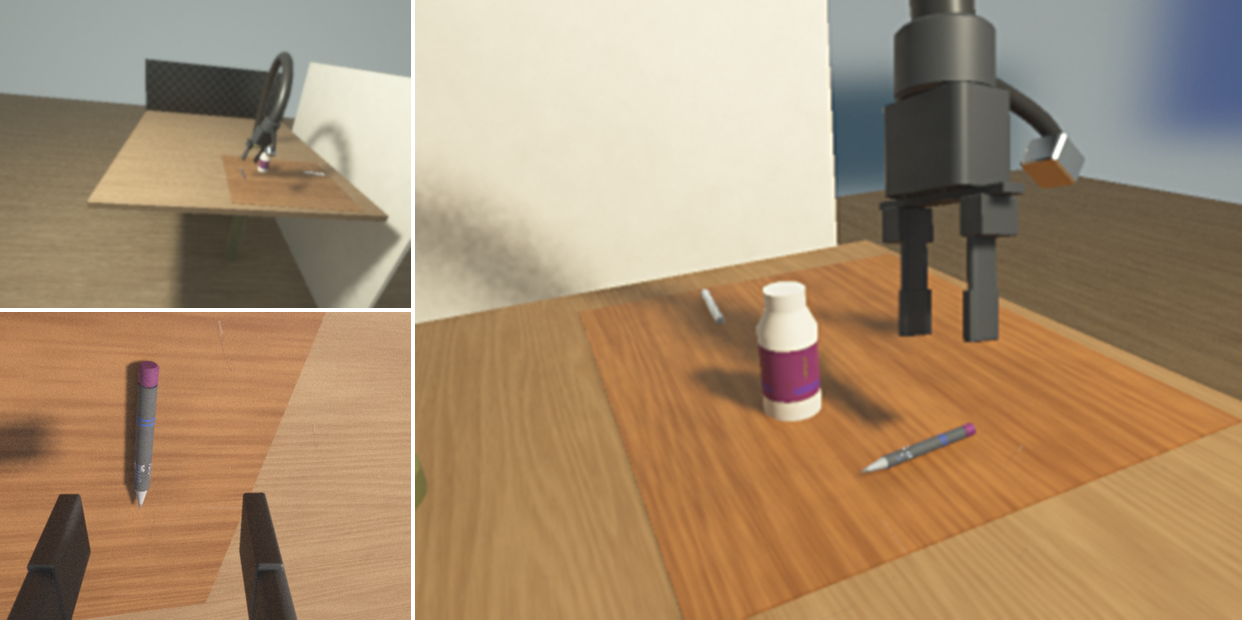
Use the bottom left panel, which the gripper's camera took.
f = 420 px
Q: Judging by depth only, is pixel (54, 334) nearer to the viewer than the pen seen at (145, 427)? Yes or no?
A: Yes.
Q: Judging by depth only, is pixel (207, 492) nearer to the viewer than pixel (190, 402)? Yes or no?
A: No.
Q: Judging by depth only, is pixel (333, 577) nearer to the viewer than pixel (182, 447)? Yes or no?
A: No.
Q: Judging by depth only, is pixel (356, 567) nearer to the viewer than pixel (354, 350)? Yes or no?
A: No.
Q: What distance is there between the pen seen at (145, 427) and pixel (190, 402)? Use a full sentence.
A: A straight line from the pen seen at (145, 427) to pixel (190, 402) would be 26 mm long.
